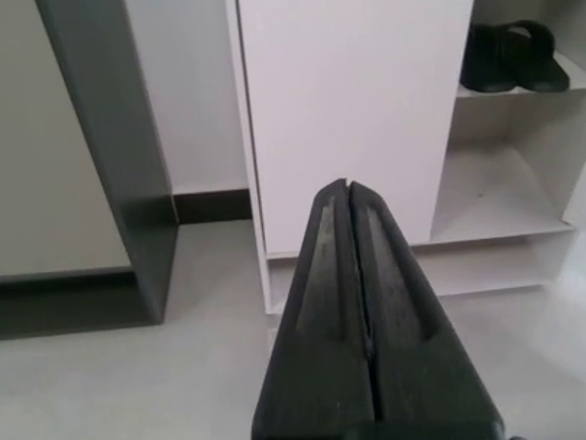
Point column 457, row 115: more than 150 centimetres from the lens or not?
no
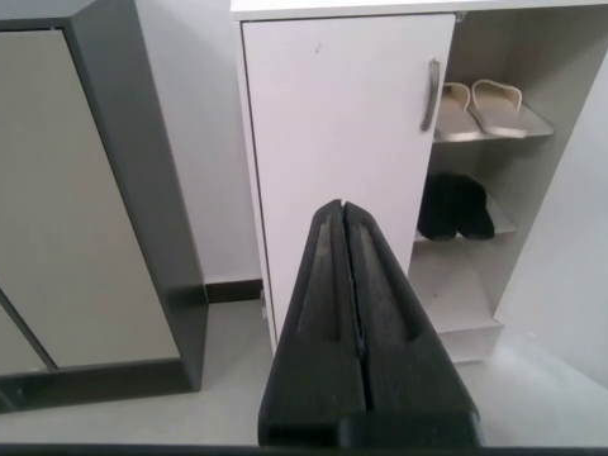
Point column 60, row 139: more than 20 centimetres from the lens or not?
yes
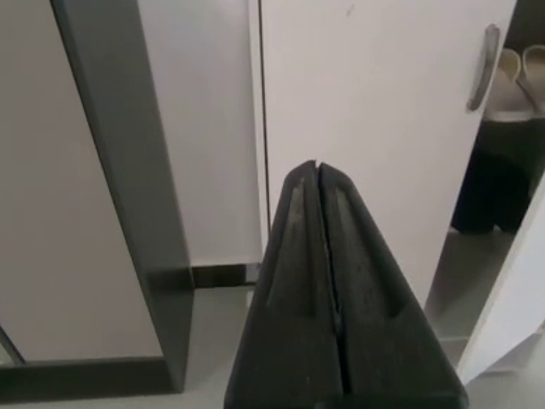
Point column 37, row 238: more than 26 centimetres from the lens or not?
yes
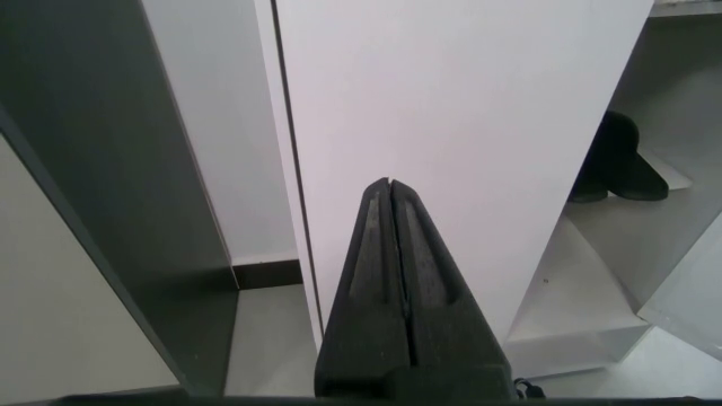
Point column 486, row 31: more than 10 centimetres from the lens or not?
yes
